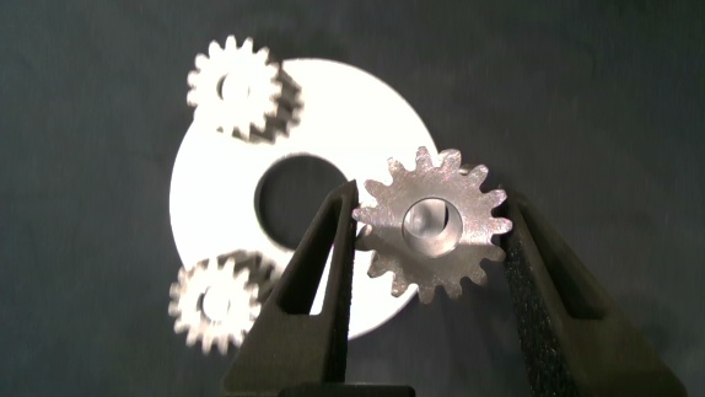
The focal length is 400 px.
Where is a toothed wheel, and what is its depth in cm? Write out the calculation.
Pixel: (430, 231)
Opposite edges: (417, 153), (446, 292)
Apparent size = sqrt((446 - 417)^2 + (292 - 153)^2) = 142 px
Physical size: about 3.8 cm
Distance = focal length * physical size / apparent size = 400 * 3.8 / 142 = 10.7 cm
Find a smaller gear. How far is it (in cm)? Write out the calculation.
Pixel: (243, 94)
Opposite edges: (230, 134), (260, 49)
Apparent size = sqrt((260 - 230)^2 + (134 - 49)^2) = 90 px
Physical size: about 3.8 cm
Distance = focal length * physical size / apparent size = 400 * 3.8 / 90 = 16.9 cm
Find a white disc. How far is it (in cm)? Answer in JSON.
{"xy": [361, 128], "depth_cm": 19.3}
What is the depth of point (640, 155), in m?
0.19
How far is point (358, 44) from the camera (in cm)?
19.8
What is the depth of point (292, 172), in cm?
20.0
